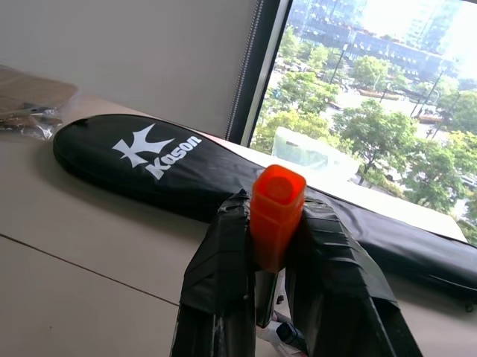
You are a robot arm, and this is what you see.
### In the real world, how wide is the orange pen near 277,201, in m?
0.012 meters

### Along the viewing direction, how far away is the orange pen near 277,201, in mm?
68 millimeters

